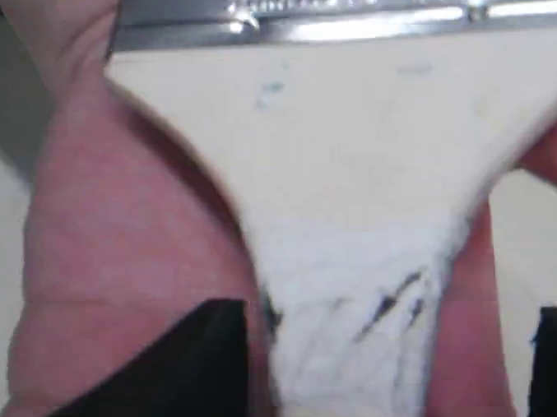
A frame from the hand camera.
Depth aside, aligning with the paintbrush seen at x=358, y=124 needs a move of 1 centimetre left and 4 centimetres up.
The fingertips would draw even with the paintbrush seen at x=358, y=124 after a forward move of 1 centimetre.
